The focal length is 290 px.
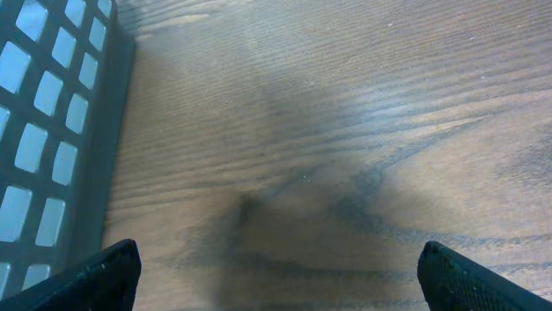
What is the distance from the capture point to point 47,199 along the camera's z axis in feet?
0.539

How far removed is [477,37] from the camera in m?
0.202

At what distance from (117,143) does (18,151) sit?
8.8cm

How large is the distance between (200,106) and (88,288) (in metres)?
0.180

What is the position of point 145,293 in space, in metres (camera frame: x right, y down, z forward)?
(-0.086, 0.091, 0.187)

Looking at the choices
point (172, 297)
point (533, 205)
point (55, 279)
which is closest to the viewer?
point (55, 279)

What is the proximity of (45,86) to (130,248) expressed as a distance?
0.139 meters

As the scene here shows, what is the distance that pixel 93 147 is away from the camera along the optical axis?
21.0 centimetres

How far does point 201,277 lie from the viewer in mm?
183

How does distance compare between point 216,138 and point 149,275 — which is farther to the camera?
point 216,138

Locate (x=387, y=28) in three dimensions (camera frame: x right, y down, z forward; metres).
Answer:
(0.088, -0.100, 0.222)

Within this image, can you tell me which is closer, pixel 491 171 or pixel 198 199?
pixel 491 171

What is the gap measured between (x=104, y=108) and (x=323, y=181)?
18.1 centimetres

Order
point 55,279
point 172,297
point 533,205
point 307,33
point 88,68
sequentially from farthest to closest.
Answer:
point 307,33 > point 88,68 > point 172,297 > point 533,205 > point 55,279

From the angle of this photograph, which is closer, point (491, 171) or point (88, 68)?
point (491, 171)

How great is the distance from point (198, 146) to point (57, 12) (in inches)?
4.80

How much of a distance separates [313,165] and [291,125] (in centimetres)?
3.5

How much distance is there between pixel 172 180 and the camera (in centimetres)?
21.5

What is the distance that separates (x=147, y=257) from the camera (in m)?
0.196

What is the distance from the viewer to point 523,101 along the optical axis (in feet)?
0.584

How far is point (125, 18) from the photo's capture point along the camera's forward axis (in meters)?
0.302

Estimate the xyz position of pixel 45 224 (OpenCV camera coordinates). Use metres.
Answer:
(-0.130, 0.039, 0.161)

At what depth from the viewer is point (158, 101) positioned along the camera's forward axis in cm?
24.7
